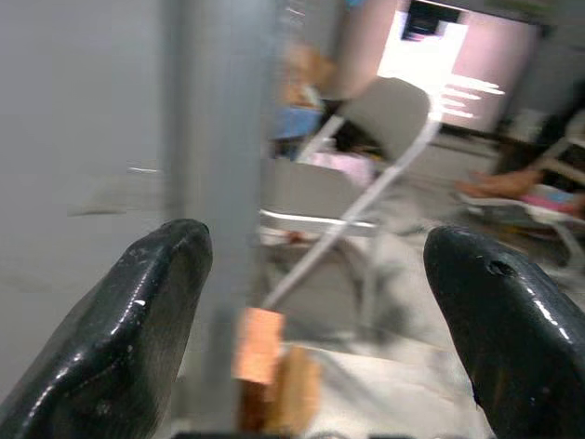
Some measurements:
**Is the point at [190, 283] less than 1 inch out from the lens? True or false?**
false

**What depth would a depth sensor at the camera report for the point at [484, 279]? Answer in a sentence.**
Looking through the camera, the point at [484, 279] is about 2.9 inches away.

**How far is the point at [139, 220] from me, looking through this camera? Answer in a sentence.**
The range from the camera to the point at [139, 220] is 7.4 inches.

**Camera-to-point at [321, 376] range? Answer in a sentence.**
The range from the camera to the point at [321, 376] is 40.9 inches.

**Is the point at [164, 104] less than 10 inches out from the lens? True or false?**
true

